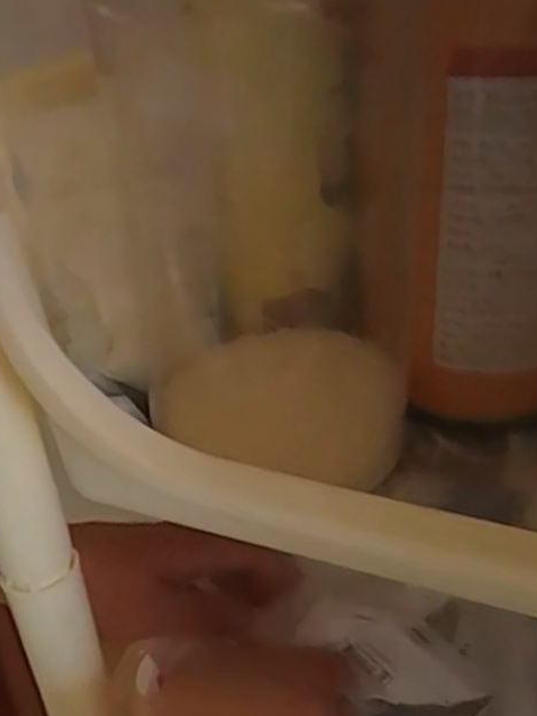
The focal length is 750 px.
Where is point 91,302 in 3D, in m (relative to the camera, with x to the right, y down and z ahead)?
(-0.063, -0.020, 0.269)

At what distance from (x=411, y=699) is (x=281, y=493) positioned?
0.230 m

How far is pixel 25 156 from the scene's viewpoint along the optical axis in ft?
0.915

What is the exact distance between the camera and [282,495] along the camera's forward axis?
0.209 metres

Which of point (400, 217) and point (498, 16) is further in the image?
point (400, 217)

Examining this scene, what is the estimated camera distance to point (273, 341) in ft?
1.058

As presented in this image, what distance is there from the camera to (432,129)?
0.828 feet

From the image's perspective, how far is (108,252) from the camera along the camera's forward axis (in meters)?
0.265

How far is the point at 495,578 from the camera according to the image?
18.7cm

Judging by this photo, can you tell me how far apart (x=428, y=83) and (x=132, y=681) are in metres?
0.378

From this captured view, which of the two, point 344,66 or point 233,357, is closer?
point 344,66

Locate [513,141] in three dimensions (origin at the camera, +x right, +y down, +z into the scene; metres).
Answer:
(0.080, -0.070, 0.241)

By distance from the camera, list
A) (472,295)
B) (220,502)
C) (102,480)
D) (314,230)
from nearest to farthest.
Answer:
(220,502)
(102,480)
(472,295)
(314,230)

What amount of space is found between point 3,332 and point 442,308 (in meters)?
0.153

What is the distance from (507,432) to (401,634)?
0.146 meters

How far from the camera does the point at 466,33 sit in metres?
0.228

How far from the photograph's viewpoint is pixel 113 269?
265 mm

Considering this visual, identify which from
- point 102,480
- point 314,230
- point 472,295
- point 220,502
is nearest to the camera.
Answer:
point 220,502

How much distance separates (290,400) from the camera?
314 millimetres

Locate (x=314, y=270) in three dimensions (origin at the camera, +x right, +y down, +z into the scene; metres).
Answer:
(0.019, -0.037, 0.315)

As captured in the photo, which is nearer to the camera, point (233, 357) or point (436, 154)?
point (436, 154)

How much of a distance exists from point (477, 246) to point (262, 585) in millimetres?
248

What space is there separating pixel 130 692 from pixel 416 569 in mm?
320
